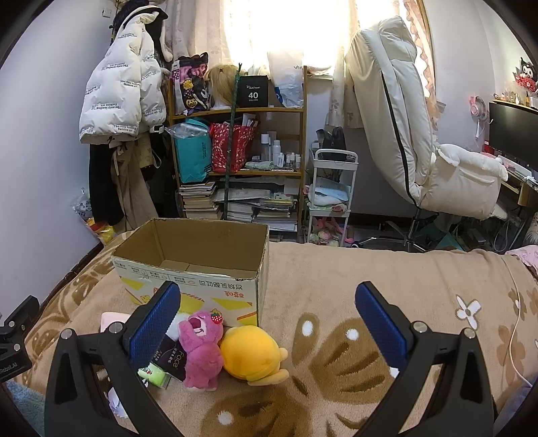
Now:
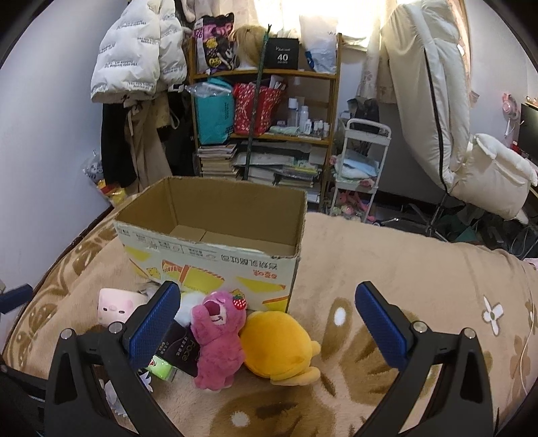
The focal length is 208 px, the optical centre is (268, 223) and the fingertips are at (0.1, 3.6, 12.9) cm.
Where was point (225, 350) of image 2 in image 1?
[206, 355]
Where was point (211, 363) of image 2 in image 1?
[196, 365]
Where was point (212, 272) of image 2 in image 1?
[193, 295]
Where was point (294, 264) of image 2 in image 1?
[255, 284]
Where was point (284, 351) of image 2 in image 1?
[256, 355]
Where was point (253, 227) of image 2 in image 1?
[228, 258]
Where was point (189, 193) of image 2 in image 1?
[173, 232]
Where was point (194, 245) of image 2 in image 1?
[178, 273]
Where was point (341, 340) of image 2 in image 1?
[309, 347]
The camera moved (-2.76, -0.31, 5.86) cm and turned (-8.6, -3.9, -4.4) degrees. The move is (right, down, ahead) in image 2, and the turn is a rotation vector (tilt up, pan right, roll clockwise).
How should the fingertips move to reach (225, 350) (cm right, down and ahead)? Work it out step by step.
In image 1: (206, 355)
Lens distortion: too large to triangulate
Depth by eye ~ 16.7 cm
Right of the camera ~ -4.1 cm
Down from the camera ~ 12.1 cm
From the fingertips = (right, down, depth) - fingertips = (-4.1, 12.1, 16.7) - (0.1, 3.6, 12.9) = (-4.2, 8.5, 3.8) cm
Between the fingers? no
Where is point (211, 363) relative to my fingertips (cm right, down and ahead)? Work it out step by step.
In image 1: (196, 365)
Lens distortion: too large to triangulate
Depth by eye ~ 15.6 cm
Right of the camera ~ -5.3 cm
Down from the camera ~ 13.0 cm
From the fingertips = (right, down, depth) - fingertips = (-5.3, 13.0, 15.6) - (0.1, 3.6, 12.9) = (-5.4, 9.4, 2.7) cm
Between the fingers? no
